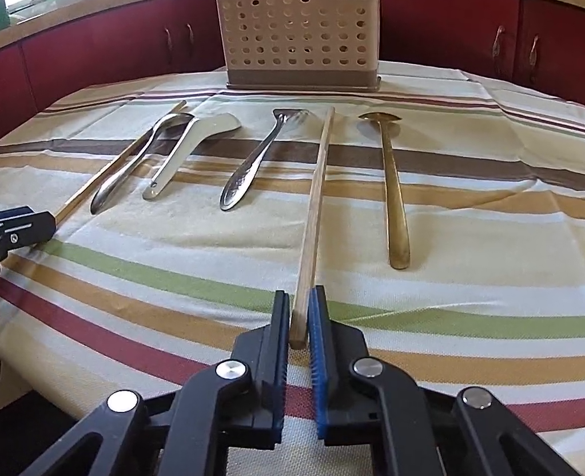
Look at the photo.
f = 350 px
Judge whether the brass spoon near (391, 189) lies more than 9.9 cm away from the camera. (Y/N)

Y

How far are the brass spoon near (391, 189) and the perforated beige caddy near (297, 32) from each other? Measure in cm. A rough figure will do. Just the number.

24

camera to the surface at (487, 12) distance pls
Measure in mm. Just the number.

528

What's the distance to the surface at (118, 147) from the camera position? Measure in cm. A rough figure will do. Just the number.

29

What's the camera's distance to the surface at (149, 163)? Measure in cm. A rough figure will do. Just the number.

26

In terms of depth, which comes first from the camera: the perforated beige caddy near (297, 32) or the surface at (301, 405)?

surface at (301, 405)

